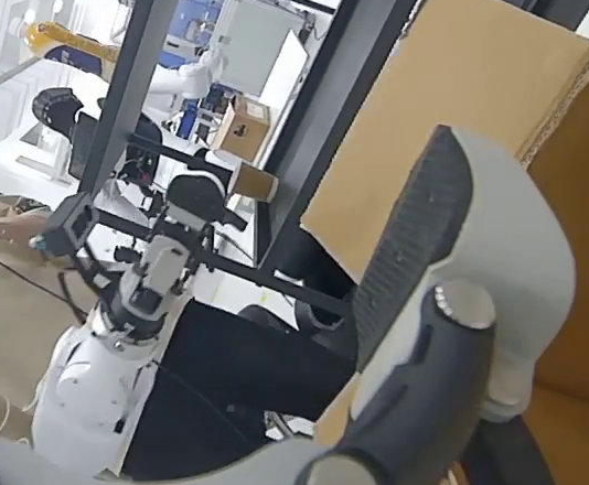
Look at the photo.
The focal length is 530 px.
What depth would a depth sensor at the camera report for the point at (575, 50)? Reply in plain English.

That's 29.6 cm.

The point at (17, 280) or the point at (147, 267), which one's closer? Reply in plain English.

That's the point at (147, 267).

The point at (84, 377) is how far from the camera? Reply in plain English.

About 54.8 cm.

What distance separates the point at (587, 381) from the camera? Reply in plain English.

42.6 cm or so.

